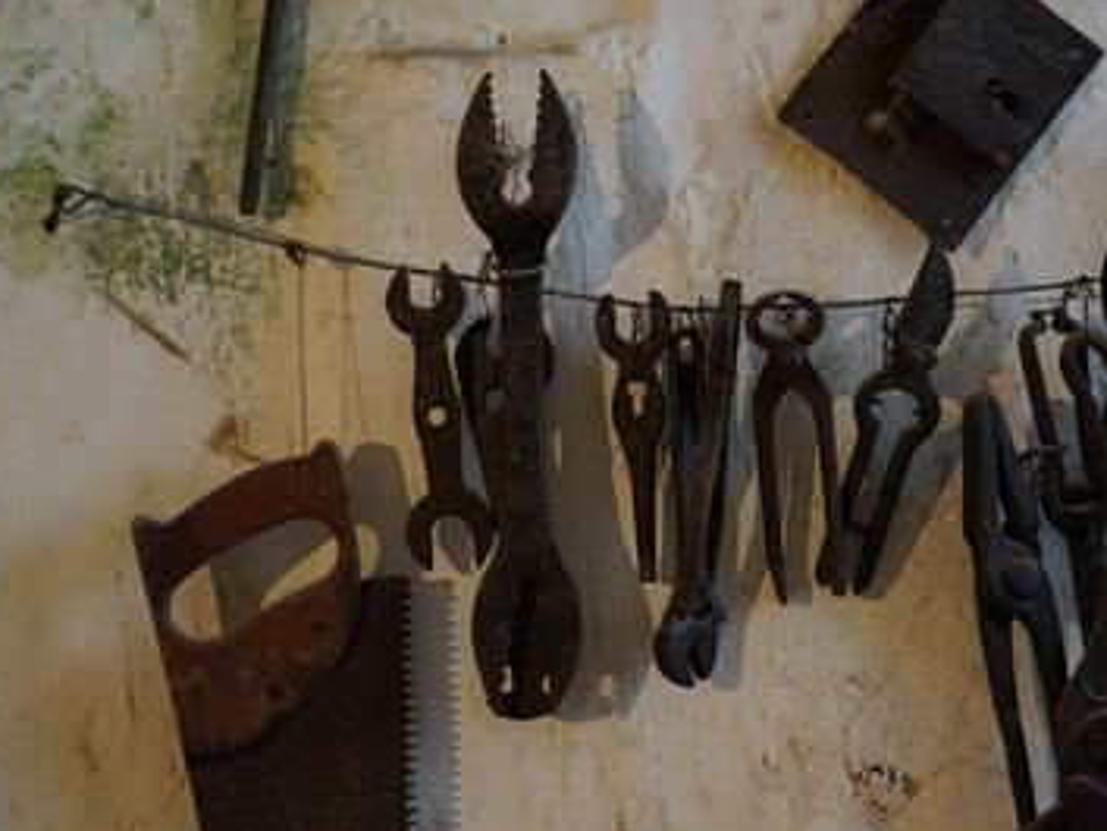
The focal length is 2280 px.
- Please tell me the depth of the metal hanging wire near 487,274 as seen from the camera.
[1] 119.3 cm
[2] 550.4 cm
[3] 256.3 cm
- 1
- Quick one: depth of pixel 343,628?
[1] 115.5 cm
[2] 53.5 cm
[3] 11.5 cm
[4] 24.8 cm
- 1
- what is distance of pixel 277,782 to the camera
[1] 115.2 cm
[2] 60.4 cm
- 1
- what is distance of the dark metal tool near 522,500 to the camera
[1] 210.3 cm
[2] 62.5 cm
[3] 385.9 cm
[4] 114.6 cm
- 4
- Could you estimate how far the metal lock plate near 942,83 is from the camera?
[1] 117.3 cm
[2] 29.0 cm
[3] 58.3 cm
- 1
- Could you estimate how far pixel 26,534 is from the camera?
[1] 84.0 cm
[2] 120.0 cm
- 2
